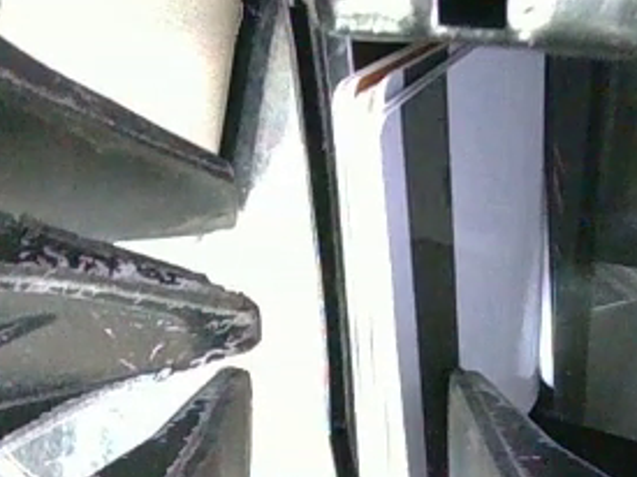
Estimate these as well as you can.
Can you tell how far the point at [68, 160] is from the camera?
(A) 5.0cm (B) 14.5cm (C) 10.2cm (D) 7.2cm
-> B
Can you tell how far the point at [476, 216] is from the camera?
(A) 23.9cm (B) 14.1cm (C) 40.6cm (D) 8.3cm
-> B
Can you tell how far the point at [513, 26] is from the camera?
(A) 12.0cm (B) 18.7cm (C) 7.7cm
-> C
